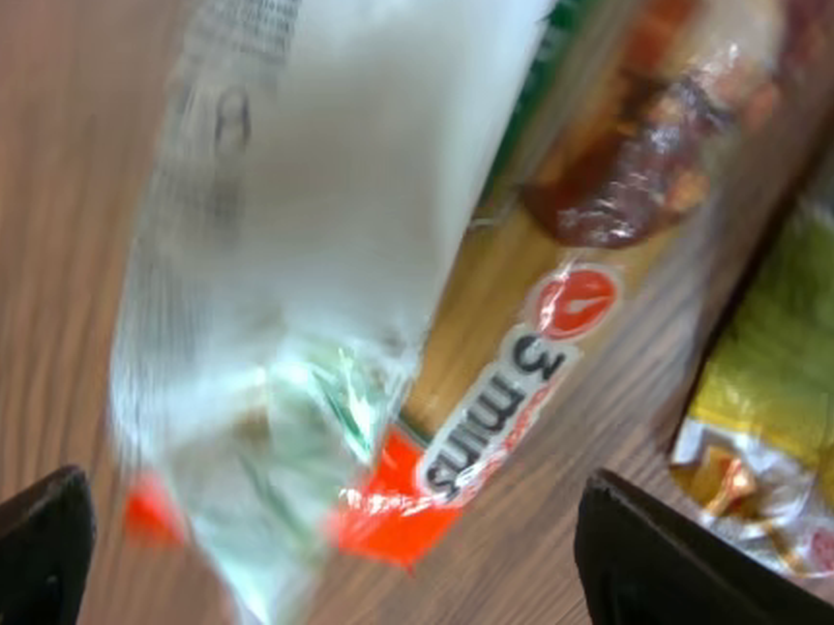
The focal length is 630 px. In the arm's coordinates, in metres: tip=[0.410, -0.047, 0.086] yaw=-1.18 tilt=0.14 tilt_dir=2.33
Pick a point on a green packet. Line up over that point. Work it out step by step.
Green packet: at (813, 461)
Going straight down, the gripper lands at: (363, 324)
Error right in the picture ≈ 0.111 m
Error up in the picture ≈ -0.036 m
Picture right, in the arm's axes = (cos(yaw), sin(yaw)) = (cos(-1.18), sin(-1.18)) = (0.381, -0.925)
Picture up, in the arm's axes = (-sin(yaw), cos(yaw)) = (0.925, 0.381)
Move = error right × picture right + error up × picture up = 0.111 × (0.381, -0.925) + (-0.036) × (0.925, 0.381) = (0.009, -0.116) m
New position = tip + move = (0.410, -0.047) + (0.009, -0.116) = (0.419, -0.163) m
Distance to move = √(0.009² + (-0.116)²) = 0.116 m
Lined up to begin with (within 0.02 m)? 0.116 ≥ 0.02, so no
